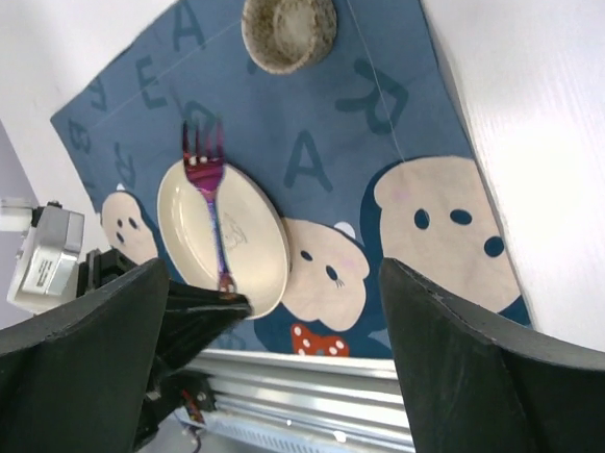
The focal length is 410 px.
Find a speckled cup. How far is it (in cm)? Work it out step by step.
Position in the image: (288, 16)
Opposite edges: (242, 23), (335, 23)
Apparent span = 335 - 242 = 93 px
Real span ~ 7.6 cm
Depth = focal length * real span / apparent span = 410 * 7.6 / 93 = 33.5 cm
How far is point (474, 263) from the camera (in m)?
0.321
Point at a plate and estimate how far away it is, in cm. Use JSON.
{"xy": [252, 228], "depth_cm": 45.6}
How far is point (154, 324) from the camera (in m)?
0.130
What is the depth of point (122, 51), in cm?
49.4
